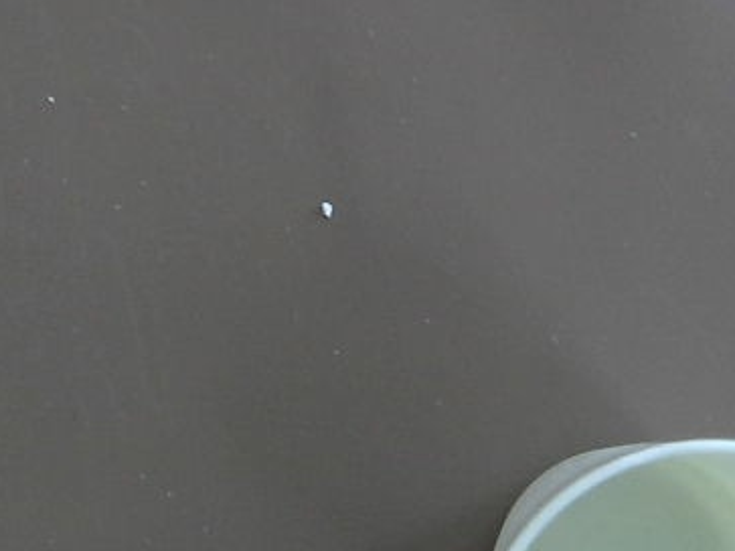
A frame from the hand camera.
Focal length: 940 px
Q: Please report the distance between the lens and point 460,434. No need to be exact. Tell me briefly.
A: The distance between the lens and point 460,434 is 0.23 metres.
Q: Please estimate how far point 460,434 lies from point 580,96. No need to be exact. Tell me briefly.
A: The straight-line distance between point 460,434 and point 580,96 is 0.09 metres.
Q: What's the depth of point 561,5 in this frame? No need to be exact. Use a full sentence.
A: Relative to the camera, point 561,5 sits at a depth of 0.23 metres.
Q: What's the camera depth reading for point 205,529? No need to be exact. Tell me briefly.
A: Point 205,529 sits 0.23 metres from the camera.
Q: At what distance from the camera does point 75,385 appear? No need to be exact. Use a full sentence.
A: The distance between the camera and point 75,385 comes out to 0.23 metres.
